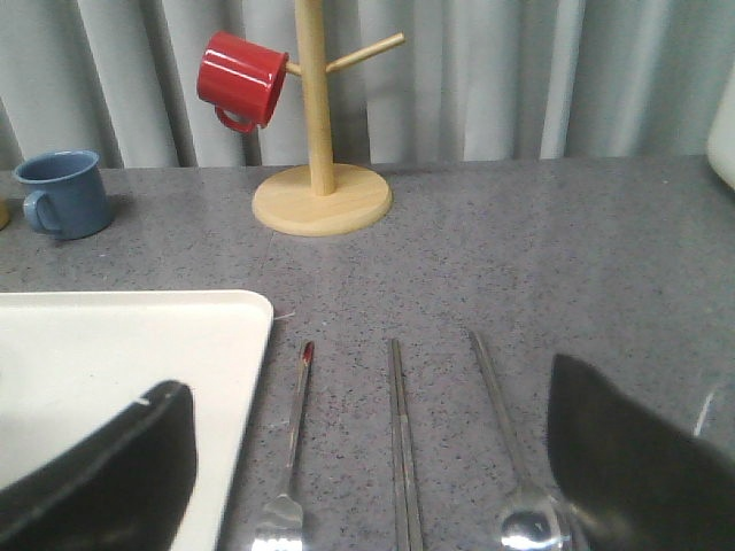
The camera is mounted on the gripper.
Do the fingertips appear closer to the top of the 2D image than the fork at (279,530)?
yes
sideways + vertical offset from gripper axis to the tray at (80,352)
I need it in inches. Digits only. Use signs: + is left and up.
[8.3, -5.4]
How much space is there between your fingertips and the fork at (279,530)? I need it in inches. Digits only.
8.6
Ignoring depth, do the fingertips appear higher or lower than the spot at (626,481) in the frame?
higher
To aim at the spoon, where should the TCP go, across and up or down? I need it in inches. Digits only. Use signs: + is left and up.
[-3.4, -6.4]
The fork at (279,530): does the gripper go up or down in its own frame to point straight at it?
down
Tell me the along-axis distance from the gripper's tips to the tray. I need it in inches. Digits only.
10.5
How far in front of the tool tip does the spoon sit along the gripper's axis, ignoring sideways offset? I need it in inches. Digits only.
5.3
